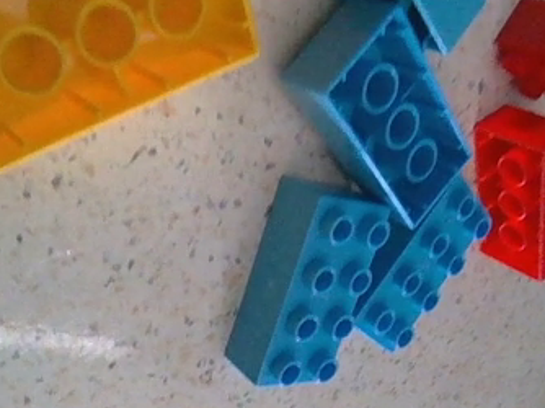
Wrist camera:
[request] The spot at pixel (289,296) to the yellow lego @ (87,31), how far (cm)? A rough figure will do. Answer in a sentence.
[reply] My estimate is 9 cm.
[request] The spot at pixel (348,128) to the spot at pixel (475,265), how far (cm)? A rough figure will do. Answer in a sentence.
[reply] My estimate is 14 cm.
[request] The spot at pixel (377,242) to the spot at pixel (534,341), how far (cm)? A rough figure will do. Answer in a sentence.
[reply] My estimate is 20 cm.
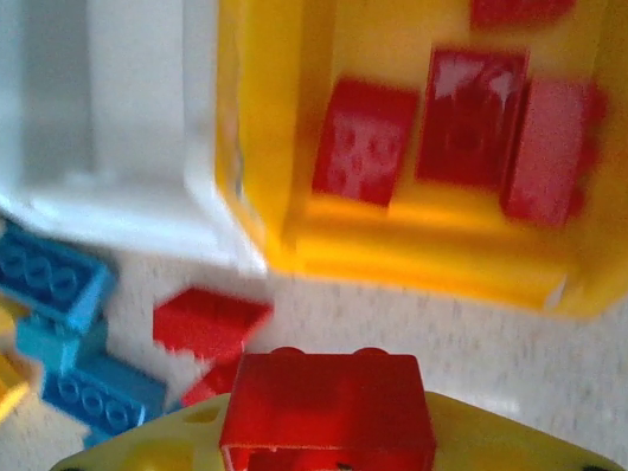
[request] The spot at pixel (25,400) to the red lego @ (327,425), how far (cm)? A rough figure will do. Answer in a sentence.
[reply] My estimate is 30 cm.
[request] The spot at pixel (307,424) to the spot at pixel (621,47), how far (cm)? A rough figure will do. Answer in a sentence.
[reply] My estimate is 15 cm.
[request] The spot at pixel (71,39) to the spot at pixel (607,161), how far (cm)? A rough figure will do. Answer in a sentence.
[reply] My estimate is 23 cm.
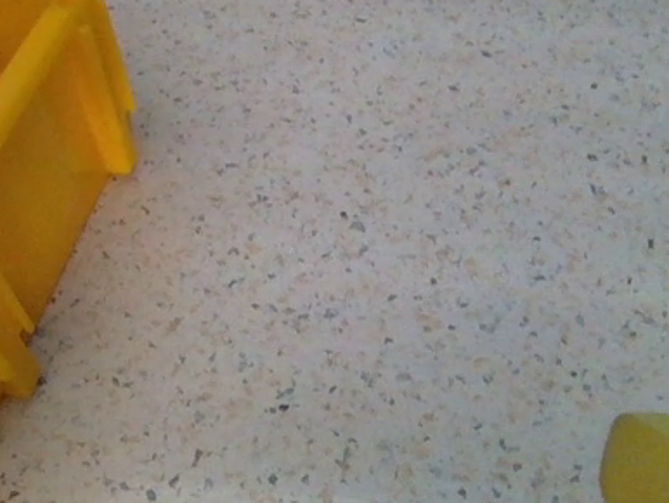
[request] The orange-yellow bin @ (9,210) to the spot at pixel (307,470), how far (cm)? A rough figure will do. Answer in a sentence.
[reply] My estimate is 11 cm.
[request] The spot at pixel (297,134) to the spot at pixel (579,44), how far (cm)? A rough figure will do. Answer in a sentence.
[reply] My estimate is 13 cm.
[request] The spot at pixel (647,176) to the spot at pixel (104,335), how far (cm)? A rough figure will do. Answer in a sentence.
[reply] My estimate is 19 cm.
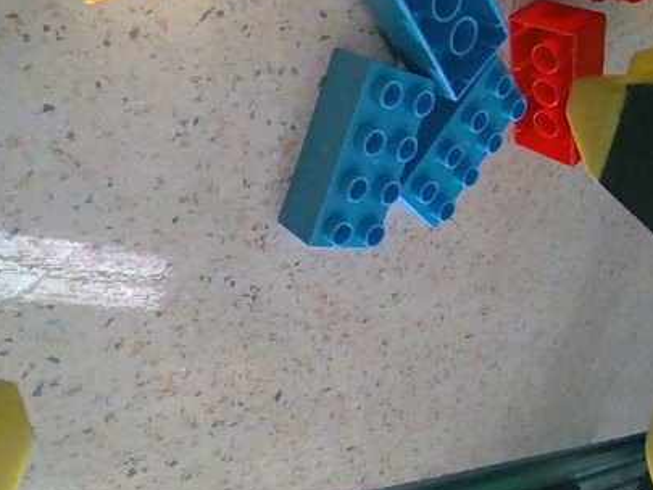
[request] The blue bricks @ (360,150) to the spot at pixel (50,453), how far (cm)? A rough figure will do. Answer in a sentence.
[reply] My estimate is 14 cm.
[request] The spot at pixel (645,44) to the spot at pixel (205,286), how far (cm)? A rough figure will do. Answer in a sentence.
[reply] My estimate is 27 cm.
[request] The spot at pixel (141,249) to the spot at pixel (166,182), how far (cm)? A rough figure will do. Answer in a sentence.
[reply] My estimate is 2 cm.
